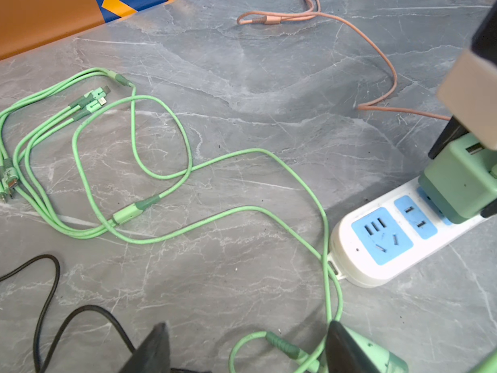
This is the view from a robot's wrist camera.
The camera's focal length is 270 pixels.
For the fingertips to be even with the white power strip, the arm must advance 0.104 m.
Seen from the wrist camera, the white power strip is offset from the fingertips by 0.108 m to the right.
